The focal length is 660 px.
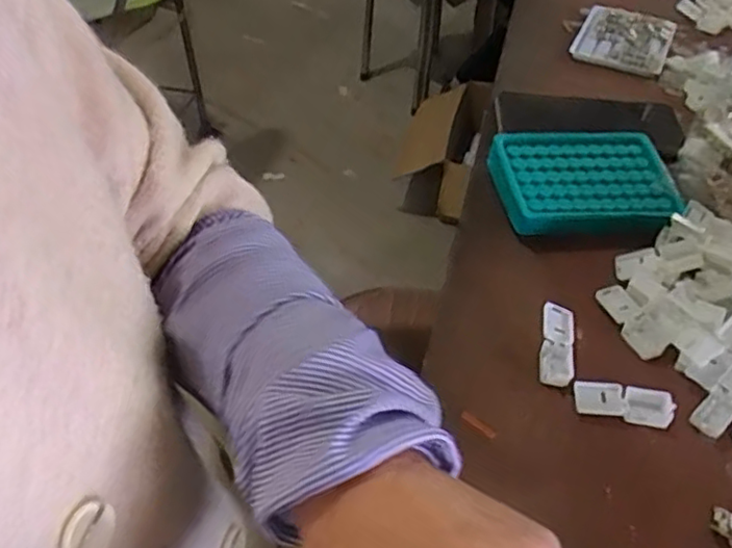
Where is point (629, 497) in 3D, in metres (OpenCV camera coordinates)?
(0.144, 0.122, 0.365)

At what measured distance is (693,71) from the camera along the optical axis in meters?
0.70

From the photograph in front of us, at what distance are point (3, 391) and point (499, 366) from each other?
11.66 inches

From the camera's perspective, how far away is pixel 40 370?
229 millimetres

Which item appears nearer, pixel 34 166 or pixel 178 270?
pixel 34 166

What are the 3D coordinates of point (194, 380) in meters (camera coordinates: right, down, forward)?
(-0.082, 0.050, 0.313)

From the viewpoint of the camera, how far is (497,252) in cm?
50.6

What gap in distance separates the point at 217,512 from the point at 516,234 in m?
0.31

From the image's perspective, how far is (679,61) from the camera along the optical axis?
2.368ft

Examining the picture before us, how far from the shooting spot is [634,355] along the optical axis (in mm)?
438

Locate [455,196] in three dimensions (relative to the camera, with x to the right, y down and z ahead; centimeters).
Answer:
(21.0, -18.3, 155.5)

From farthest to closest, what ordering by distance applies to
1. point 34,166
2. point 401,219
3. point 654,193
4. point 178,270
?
point 401,219
point 654,193
point 178,270
point 34,166

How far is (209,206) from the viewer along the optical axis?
1.233 feet

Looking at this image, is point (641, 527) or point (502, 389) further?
point (502, 389)

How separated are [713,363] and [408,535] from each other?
28.7 centimetres

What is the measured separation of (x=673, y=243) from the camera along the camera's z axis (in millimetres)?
481

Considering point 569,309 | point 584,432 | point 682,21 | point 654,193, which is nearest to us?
point 584,432

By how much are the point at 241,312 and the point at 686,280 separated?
0.33m

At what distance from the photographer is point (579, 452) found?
15.05 inches

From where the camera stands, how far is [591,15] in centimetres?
79.5

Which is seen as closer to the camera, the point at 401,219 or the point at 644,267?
the point at 644,267

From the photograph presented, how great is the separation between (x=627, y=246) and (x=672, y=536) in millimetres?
218

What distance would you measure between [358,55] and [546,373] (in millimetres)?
2095
